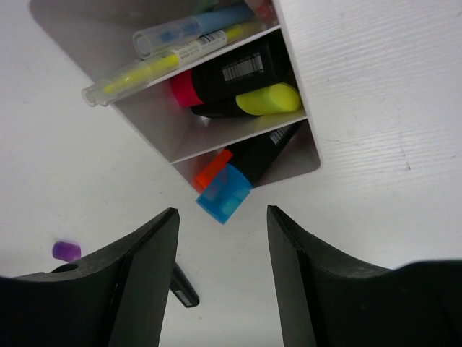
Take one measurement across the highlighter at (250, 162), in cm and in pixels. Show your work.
True size ≈ 2.3 cm
Opposite edges: (239, 153), (263, 173)
Size in the image = √((263 − 239)² + (173 − 153)²) = 31 px
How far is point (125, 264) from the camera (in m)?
0.078
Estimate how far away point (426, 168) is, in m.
0.263
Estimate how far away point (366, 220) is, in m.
0.299
